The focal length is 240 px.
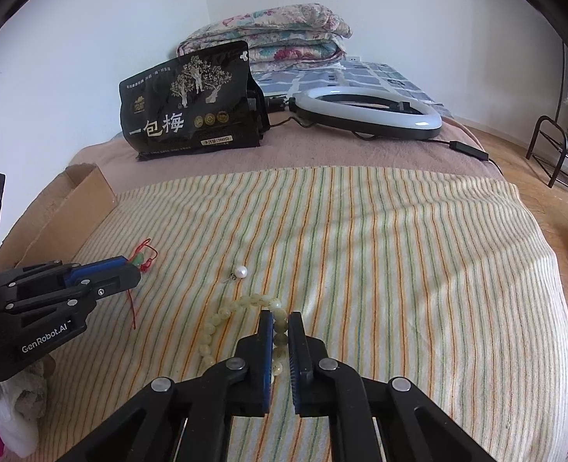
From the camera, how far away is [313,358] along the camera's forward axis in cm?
7.3

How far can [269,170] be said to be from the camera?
246mm

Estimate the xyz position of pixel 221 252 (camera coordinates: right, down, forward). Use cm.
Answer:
(-4.8, 1.6, 18.0)

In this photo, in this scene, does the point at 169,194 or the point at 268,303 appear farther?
the point at 169,194

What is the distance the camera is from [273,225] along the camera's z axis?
192 millimetres

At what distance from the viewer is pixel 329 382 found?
0.205ft

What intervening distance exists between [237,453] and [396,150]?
1.084 feet

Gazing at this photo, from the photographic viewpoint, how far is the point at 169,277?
6.67 inches

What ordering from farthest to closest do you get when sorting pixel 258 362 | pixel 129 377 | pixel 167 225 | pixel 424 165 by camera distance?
pixel 424 165 > pixel 167 225 > pixel 129 377 > pixel 258 362

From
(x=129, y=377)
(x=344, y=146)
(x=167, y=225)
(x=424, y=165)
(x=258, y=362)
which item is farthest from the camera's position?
(x=344, y=146)

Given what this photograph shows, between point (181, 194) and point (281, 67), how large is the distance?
0.900 m

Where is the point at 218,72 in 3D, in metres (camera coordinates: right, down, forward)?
(-0.081, -0.209, 0.254)

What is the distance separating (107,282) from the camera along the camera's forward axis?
0.427ft

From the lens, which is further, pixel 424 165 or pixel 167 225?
pixel 424 165

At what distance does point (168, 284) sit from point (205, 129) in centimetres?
22.0

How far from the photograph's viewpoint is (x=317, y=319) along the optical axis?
0.135m

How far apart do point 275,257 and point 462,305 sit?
0.457 ft

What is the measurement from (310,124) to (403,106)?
16.9cm

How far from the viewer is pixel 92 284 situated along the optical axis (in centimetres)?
11.7

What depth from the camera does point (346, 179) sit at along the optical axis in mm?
225

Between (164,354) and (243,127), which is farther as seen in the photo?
(243,127)

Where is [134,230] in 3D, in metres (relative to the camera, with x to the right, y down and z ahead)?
(-0.156, -0.004, 0.216)
